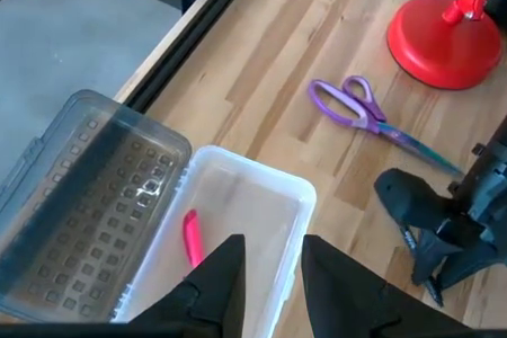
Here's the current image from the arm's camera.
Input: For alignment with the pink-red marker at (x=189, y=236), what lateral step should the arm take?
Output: Left 0.068 m.
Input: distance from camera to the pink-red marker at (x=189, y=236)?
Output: About 0.372 m.
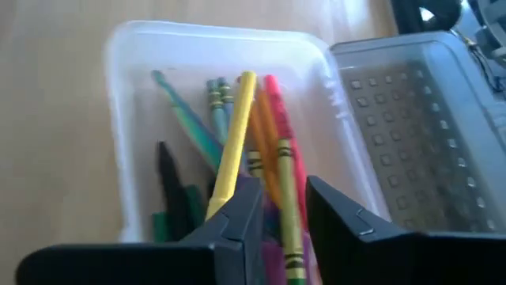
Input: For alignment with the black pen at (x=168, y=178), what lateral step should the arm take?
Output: Left 0.059 m.
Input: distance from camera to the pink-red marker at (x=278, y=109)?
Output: About 0.173 m.
